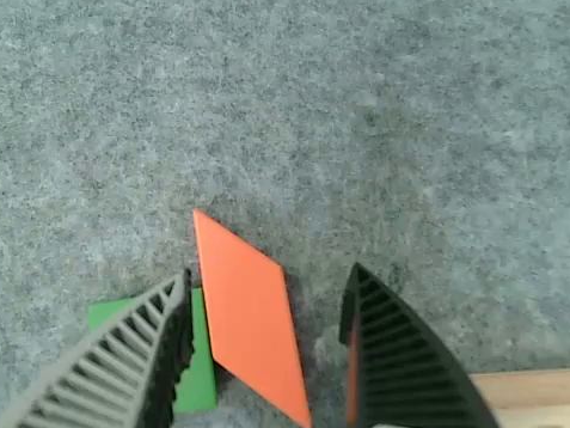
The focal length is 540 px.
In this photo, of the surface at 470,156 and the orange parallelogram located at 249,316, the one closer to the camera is the orange parallelogram located at 249,316.
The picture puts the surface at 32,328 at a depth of 16.6 cm.
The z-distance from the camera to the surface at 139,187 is 18.1 cm.
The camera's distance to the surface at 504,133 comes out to 19.7 cm.
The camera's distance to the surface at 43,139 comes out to 18.3 cm.
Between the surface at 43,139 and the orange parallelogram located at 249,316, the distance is 9.5 cm.
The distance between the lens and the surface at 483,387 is 16.6 cm.
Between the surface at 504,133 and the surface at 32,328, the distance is 17.3 cm.
